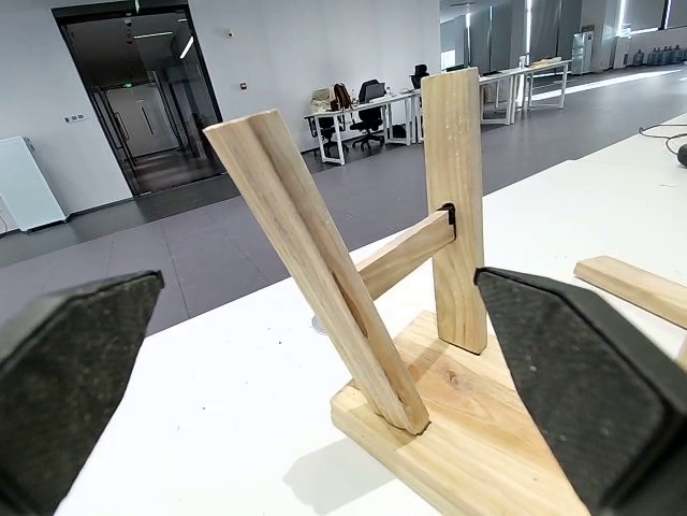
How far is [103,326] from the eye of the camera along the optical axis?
0.070m

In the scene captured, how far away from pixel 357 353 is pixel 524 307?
14.4cm

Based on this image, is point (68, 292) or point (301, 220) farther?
point (301, 220)

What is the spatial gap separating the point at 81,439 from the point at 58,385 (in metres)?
0.014

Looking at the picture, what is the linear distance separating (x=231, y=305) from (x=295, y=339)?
156 mm

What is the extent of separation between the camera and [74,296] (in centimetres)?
6.3

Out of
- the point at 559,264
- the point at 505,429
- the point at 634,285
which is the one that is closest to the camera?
the point at 505,429

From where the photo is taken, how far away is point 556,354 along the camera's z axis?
64 mm

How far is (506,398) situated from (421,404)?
0.228 ft

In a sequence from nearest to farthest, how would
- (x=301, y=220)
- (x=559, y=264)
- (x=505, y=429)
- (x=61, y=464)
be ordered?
(x=61, y=464) → (x=301, y=220) → (x=505, y=429) → (x=559, y=264)

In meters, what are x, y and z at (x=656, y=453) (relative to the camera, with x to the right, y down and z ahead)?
(0.043, 0.025, 0.044)

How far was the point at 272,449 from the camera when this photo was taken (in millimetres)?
264

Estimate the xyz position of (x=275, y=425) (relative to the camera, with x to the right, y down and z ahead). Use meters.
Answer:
(-0.057, 0.134, 0.285)

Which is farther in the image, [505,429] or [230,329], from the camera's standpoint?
[230,329]

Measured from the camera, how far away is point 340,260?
17.6 centimetres

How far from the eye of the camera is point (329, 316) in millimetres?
199

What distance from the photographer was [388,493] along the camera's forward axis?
218 mm

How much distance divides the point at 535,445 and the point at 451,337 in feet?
0.356

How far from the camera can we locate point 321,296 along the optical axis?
7.47 inches

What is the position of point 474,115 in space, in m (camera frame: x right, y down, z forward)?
(0.087, -0.101, 0.210)

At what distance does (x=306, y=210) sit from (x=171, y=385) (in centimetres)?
29.8

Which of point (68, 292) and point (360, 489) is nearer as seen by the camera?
point (68, 292)

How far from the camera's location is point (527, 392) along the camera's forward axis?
0.075 meters
